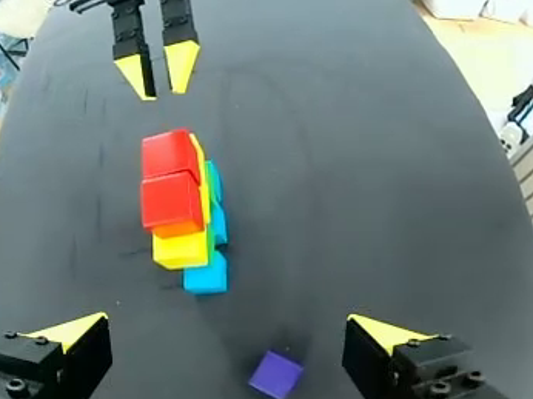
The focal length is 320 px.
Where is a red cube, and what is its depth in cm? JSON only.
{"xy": [168, 197], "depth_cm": 18.6}
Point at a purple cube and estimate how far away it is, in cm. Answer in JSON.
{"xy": [278, 375], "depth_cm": 21.3}
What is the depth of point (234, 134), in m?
0.336
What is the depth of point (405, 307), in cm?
23.8
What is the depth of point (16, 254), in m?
0.333
